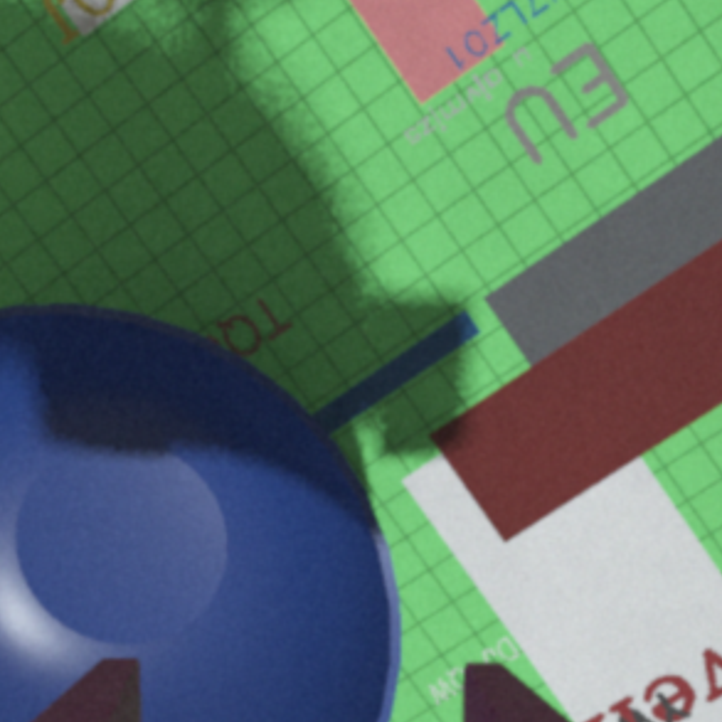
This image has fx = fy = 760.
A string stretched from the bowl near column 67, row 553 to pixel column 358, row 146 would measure 17.9 centimetres.
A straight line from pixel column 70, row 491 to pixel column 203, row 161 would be 12.7 centimetres long.
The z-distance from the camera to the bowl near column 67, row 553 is 27.1 centimetres.
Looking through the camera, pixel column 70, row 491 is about 26.6 centimetres away.
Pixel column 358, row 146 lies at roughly 25.4 centimetres from the camera.
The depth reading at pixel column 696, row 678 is 29.8 centimetres.
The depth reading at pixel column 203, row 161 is 25.1 centimetres.
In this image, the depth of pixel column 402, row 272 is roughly 26.3 centimetres.
